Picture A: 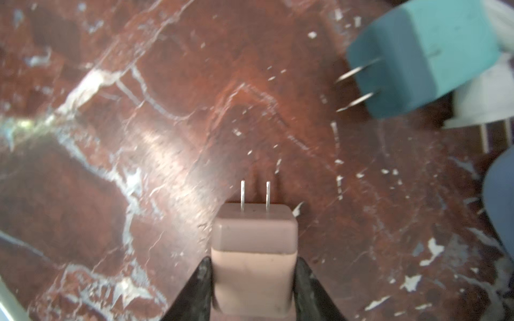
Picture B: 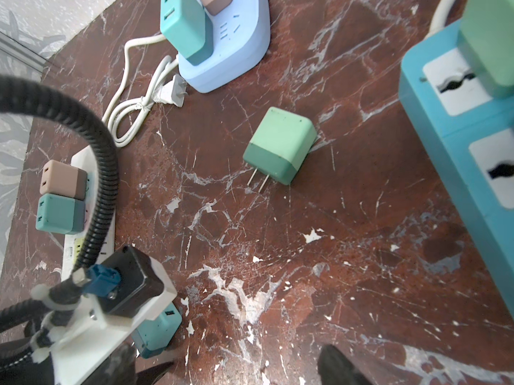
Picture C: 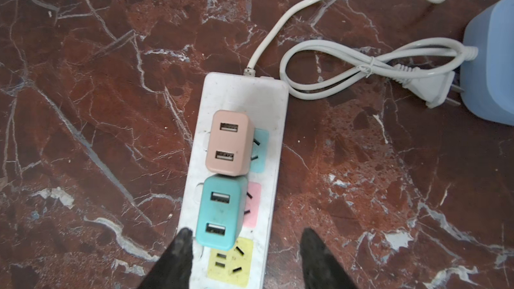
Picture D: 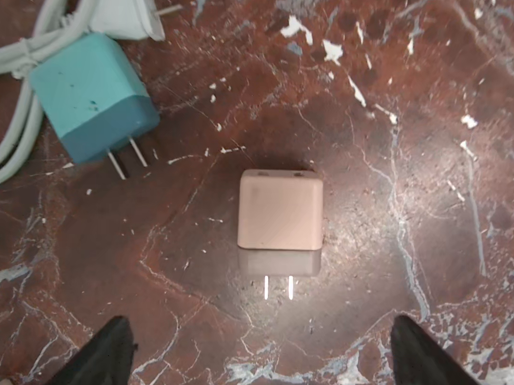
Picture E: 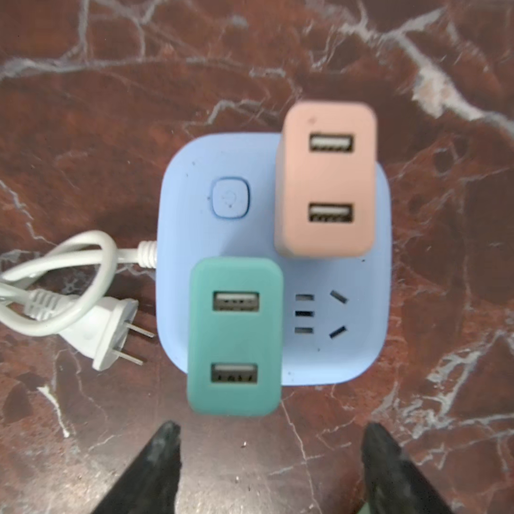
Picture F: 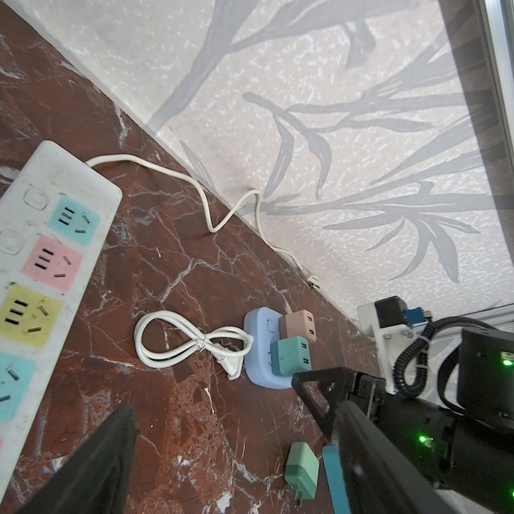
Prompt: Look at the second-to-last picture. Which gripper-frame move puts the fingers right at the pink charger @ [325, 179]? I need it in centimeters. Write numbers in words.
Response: Right two centimetres, up six centimetres, forward three centimetres.

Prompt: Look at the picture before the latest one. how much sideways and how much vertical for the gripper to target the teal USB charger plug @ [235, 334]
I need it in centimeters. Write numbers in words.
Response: Left one centimetre, up three centimetres.

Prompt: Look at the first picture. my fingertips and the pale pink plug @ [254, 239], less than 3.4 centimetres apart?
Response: Yes.

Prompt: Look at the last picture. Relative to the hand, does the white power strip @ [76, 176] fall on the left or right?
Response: Left.

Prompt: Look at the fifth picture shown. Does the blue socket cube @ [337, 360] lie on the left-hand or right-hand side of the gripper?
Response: Right.

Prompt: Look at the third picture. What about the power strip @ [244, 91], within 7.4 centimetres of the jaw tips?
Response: No.

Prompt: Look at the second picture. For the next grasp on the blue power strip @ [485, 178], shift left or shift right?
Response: Right.

